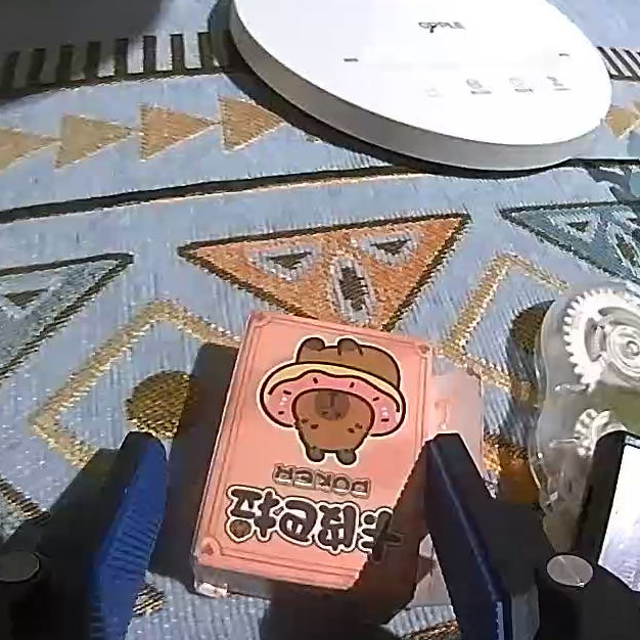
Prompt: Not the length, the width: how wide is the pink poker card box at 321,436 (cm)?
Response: Around 3.6 cm across.

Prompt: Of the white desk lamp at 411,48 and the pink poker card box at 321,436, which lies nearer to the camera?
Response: The pink poker card box sits closer.

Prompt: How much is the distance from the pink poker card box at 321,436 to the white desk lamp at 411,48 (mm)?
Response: My estimate is 153 mm.

